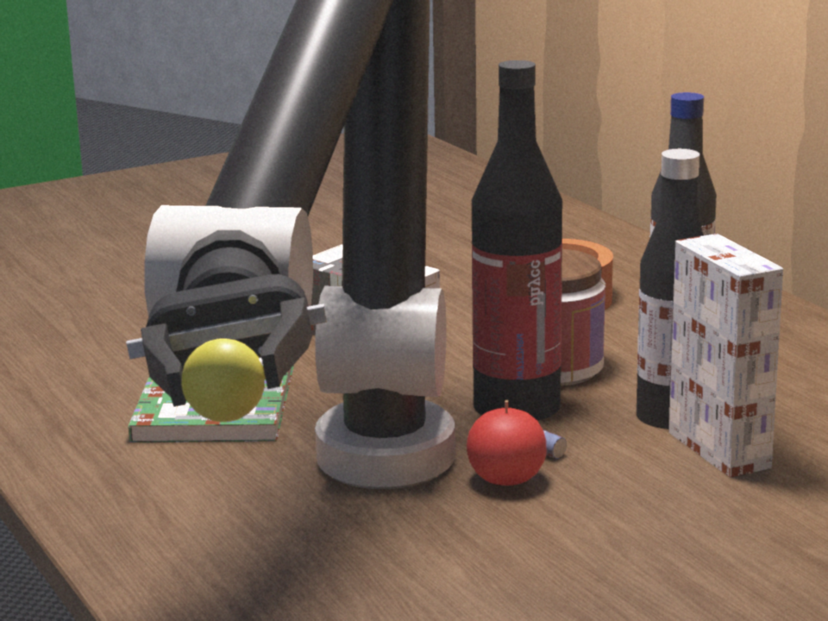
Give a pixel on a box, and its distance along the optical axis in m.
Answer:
(724, 353), 1.337 m

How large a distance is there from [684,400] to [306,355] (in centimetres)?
38.5

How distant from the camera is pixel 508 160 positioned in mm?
1403

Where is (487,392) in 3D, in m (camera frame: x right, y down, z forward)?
(0.063, 0.070, 1.468)

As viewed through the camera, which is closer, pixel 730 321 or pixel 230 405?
pixel 230 405

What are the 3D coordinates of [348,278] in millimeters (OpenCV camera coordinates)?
(-51, -25, 1346)

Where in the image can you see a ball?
(223,380)

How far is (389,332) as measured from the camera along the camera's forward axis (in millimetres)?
1324

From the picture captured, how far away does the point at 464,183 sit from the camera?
2130mm

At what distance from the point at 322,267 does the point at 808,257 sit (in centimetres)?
58.6

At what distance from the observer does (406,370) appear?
132.8cm

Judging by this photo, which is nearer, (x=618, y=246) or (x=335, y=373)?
(x=335, y=373)

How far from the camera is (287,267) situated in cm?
107.8

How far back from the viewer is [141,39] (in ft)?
16.58

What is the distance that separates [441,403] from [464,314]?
21.7 cm

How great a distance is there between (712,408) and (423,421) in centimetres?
23.0

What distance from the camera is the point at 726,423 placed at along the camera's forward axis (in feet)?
4.43

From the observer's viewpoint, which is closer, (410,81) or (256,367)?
(256,367)

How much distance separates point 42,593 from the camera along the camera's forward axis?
8.131ft
